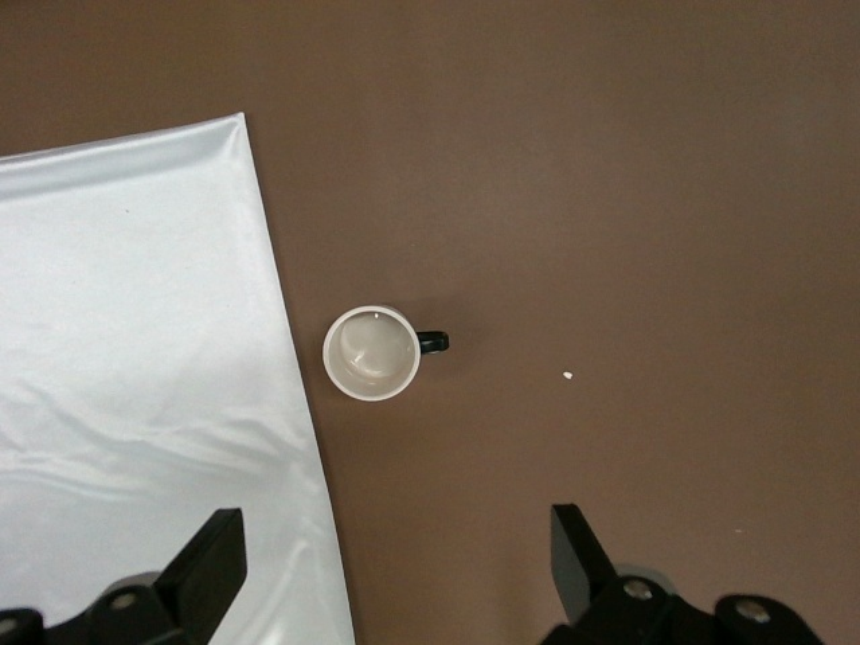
Query: Tell me whether the jaws would still fall short of the cup @ (371,348) once pushed 340mm along their axis. True or false?
Result: True
Query: Measured only along the gripper's pointing direction, how far away from the fingertips is the small dark handle @ (432,341), in millimeters? Tell me briefly.
Result: The small dark handle @ (432,341): 378mm.
Query: Operator check: the small dark handle @ (432,341) left or right of TCP? Tell me briefly.
Result: Confirmed: right.
